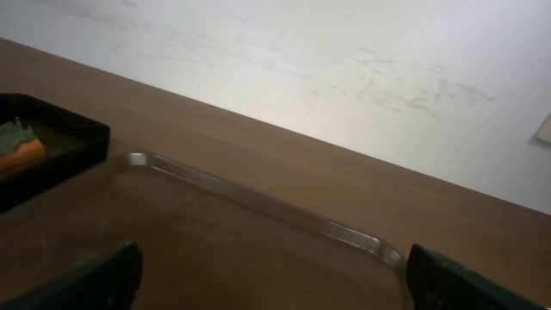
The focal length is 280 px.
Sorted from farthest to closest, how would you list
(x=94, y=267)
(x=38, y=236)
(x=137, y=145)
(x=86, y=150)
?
(x=137, y=145) > (x=86, y=150) > (x=38, y=236) > (x=94, y=267)

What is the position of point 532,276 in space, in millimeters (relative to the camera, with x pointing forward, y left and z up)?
(388, -362, -172)

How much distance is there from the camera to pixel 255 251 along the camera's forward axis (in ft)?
1.027

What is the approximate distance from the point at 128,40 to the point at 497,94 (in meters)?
0.788

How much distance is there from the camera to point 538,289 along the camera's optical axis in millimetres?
367

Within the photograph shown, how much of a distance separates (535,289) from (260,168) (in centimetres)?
41.2

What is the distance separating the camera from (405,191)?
516 millimetres

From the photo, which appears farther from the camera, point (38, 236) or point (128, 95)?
point (128, 95)

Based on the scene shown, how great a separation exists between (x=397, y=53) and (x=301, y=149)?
0.256 m

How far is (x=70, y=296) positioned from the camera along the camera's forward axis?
2.48 inches

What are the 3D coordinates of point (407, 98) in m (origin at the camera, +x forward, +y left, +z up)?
(0.551, -0.267, 0.110)

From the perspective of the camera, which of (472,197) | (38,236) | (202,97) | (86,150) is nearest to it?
(38,236)

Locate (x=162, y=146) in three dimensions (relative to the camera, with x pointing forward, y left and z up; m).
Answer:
(0.461, 0.183, 0.012)

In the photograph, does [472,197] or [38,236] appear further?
[472,197]

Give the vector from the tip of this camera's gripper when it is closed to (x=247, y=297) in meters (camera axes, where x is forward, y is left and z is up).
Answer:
(0.169, 0.024, -0.102)

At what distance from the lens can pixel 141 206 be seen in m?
0.333

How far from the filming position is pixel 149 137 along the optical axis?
1.562ft

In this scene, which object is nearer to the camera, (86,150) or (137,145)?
(86,150)

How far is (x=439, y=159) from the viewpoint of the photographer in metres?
0.583

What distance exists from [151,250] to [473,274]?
0.938 feet

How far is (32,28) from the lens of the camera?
721 mm

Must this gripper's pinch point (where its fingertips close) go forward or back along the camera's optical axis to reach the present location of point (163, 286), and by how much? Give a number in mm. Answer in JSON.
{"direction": "forward", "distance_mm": 160}

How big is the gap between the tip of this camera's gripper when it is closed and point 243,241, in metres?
0.240

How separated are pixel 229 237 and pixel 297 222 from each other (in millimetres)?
96

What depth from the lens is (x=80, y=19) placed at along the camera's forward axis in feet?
2.206

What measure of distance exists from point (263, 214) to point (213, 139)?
0.693 ft

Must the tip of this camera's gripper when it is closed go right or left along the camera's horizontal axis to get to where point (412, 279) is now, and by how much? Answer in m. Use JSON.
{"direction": "right", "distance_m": 0.046}
